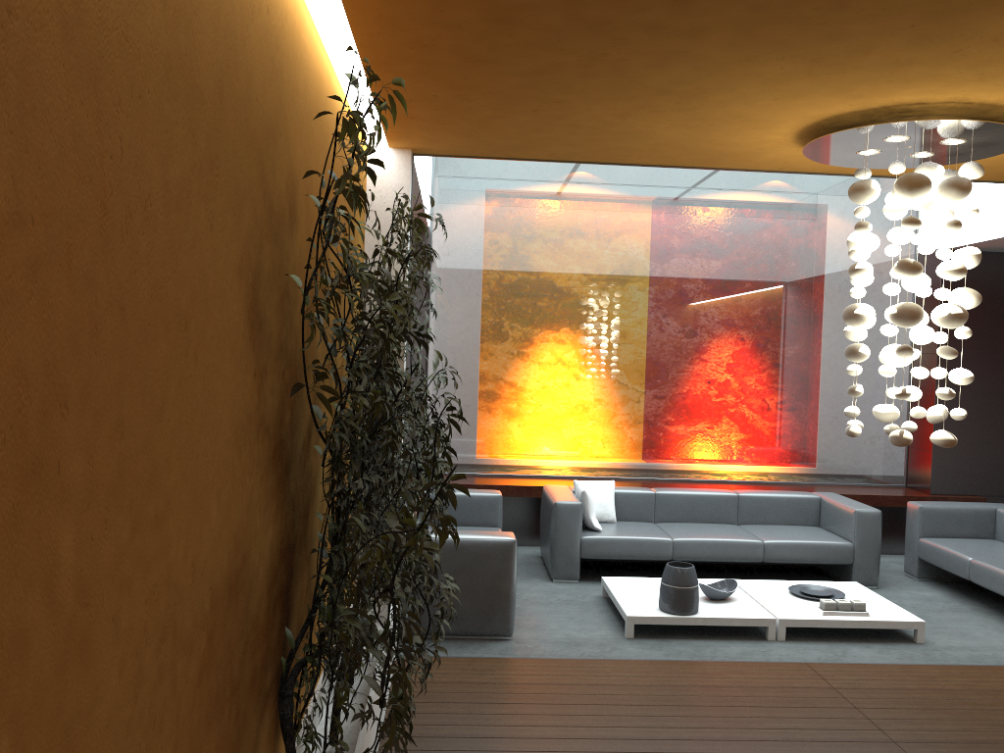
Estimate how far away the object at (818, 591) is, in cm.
638.2
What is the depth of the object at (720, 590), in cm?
619.1
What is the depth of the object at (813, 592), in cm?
638.2
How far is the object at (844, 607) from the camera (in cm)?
593.2
